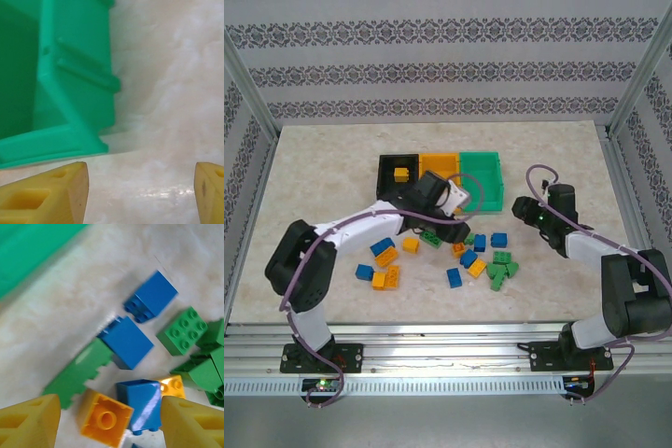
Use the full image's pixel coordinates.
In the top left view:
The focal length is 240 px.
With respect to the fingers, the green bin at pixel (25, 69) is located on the left.
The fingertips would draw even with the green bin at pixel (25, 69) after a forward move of 166 millimeters.
